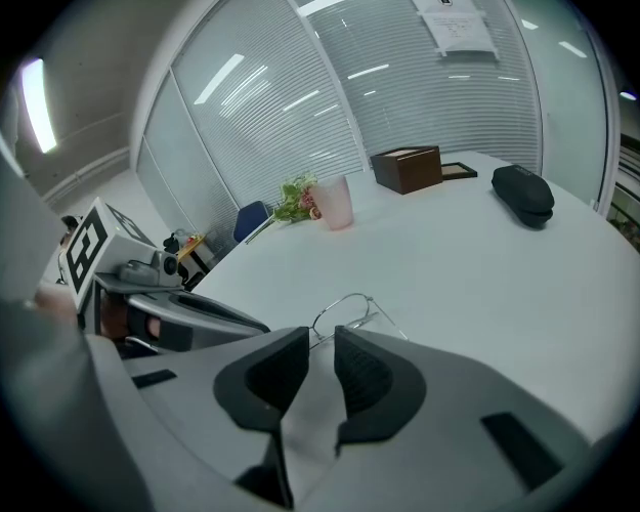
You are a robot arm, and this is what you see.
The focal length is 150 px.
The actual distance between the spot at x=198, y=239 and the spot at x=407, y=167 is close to 200cm.
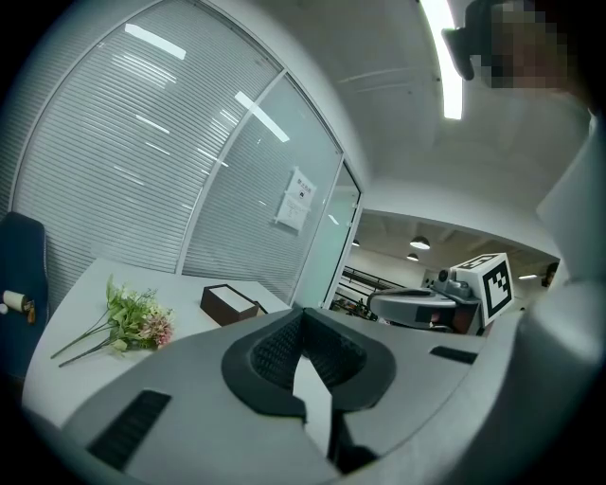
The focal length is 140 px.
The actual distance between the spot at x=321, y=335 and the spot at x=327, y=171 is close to 159cm.
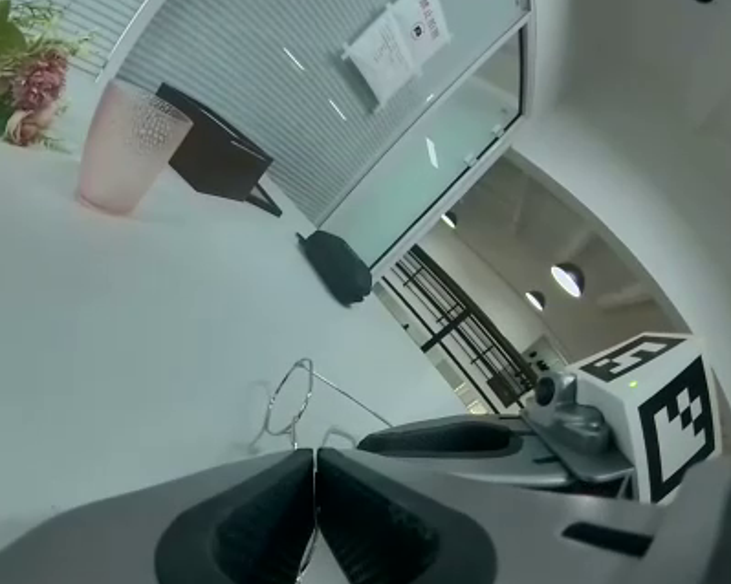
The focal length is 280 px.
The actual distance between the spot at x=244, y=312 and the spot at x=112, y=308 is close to 11cm.
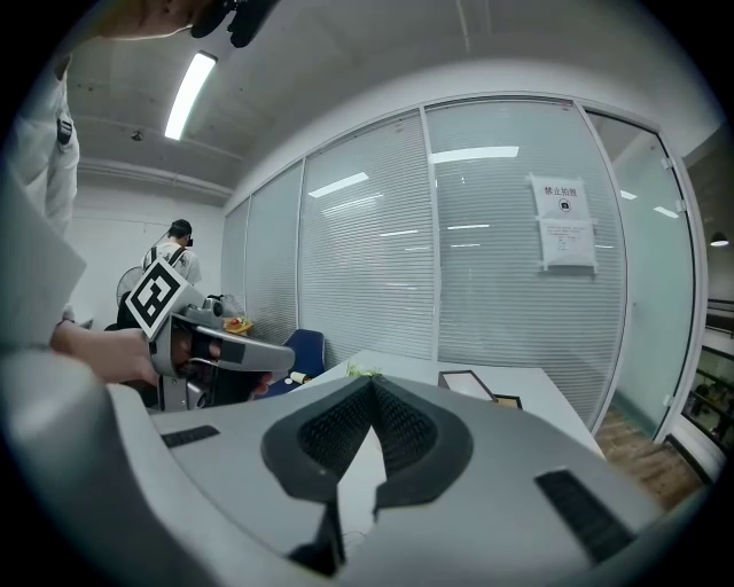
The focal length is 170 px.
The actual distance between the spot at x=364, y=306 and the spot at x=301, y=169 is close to 145cm.
